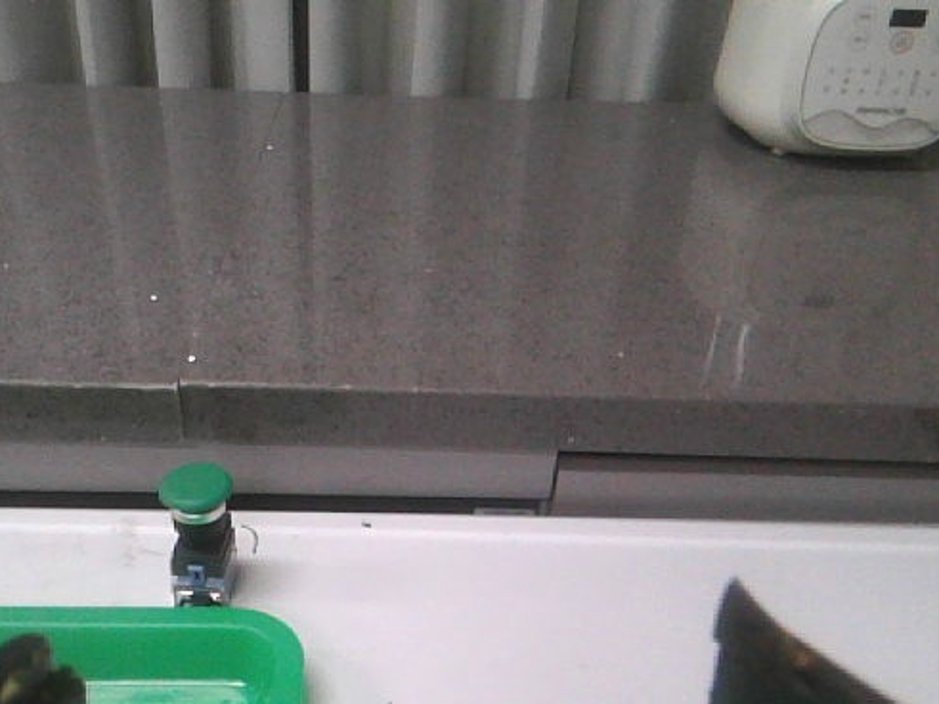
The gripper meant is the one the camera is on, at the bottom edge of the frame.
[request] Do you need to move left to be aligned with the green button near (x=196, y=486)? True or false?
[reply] true
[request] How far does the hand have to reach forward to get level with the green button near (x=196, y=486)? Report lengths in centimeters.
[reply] 35.2
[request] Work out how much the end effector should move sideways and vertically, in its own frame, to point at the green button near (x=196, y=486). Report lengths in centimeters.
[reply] left: 9.7, down: 12.5
